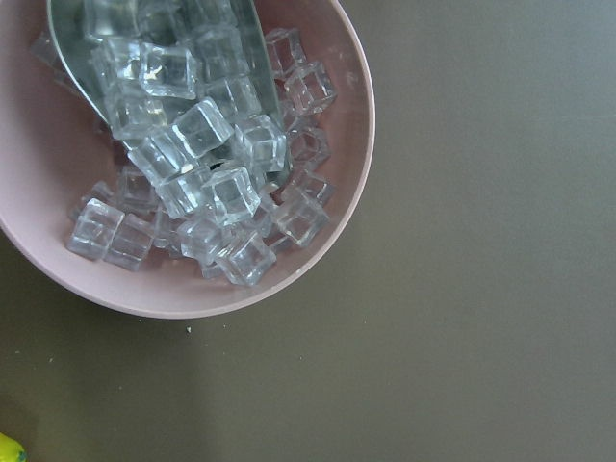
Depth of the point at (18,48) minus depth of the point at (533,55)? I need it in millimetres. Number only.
-103
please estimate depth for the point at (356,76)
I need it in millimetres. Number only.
238
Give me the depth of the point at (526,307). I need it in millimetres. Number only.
347
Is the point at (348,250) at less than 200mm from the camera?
no
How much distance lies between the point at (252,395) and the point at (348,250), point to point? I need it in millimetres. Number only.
130
